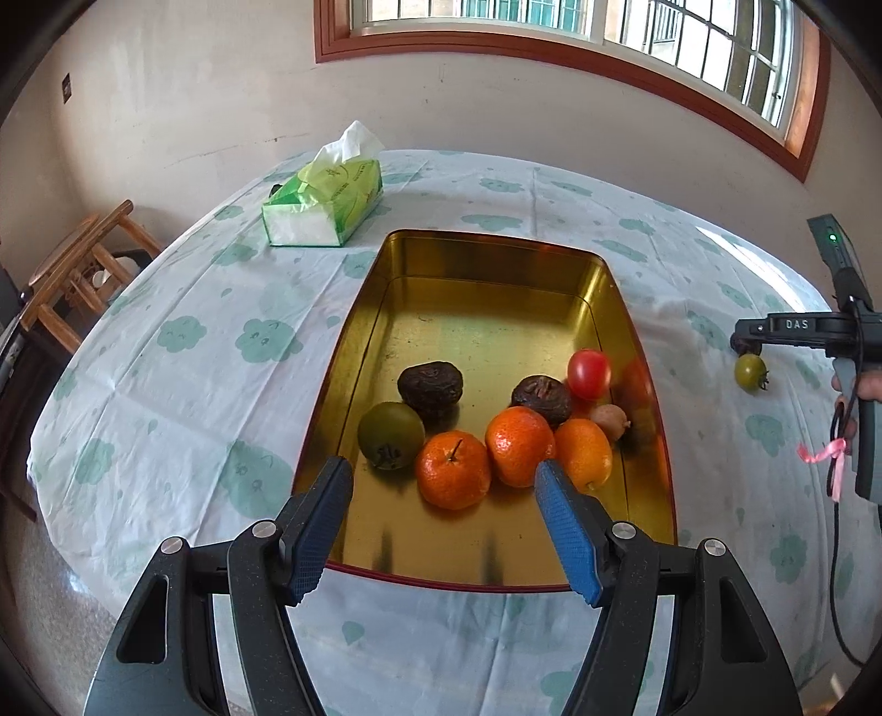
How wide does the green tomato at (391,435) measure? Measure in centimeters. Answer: Approximately 3.5 cm
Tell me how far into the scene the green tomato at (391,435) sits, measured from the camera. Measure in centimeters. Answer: Approximately 16.5 cm
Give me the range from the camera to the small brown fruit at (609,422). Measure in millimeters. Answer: Approximately 183 mm
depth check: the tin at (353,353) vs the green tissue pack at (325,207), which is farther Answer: The green tissue pack
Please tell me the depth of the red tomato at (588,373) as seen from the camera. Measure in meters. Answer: Approximately 0.202 m
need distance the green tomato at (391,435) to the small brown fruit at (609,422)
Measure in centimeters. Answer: Approximately 12.6 cm
